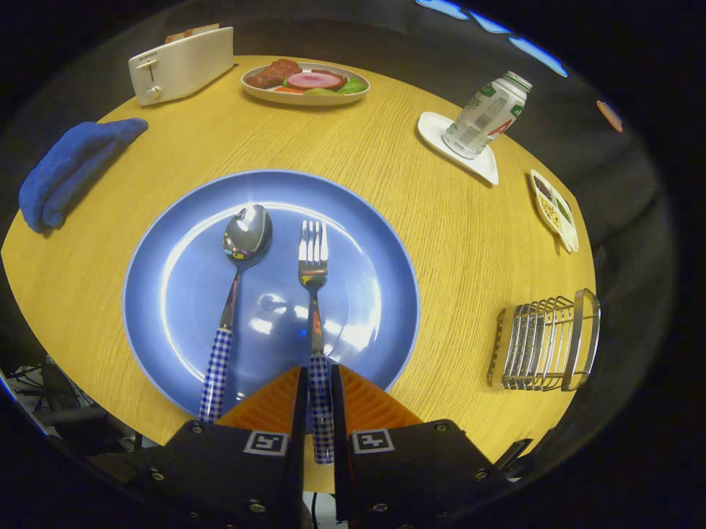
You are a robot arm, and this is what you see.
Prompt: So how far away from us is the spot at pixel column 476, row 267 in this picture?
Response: approx. 229 millimeters

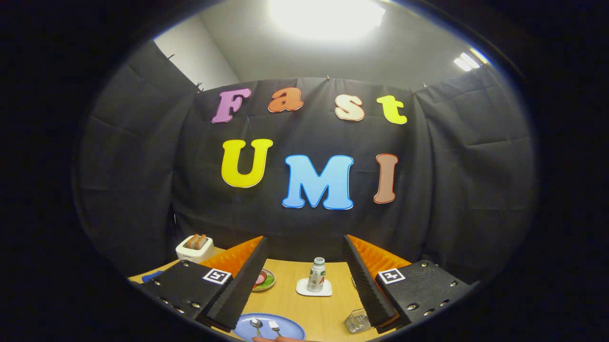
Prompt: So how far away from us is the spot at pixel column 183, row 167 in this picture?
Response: approx. 803 millimeters

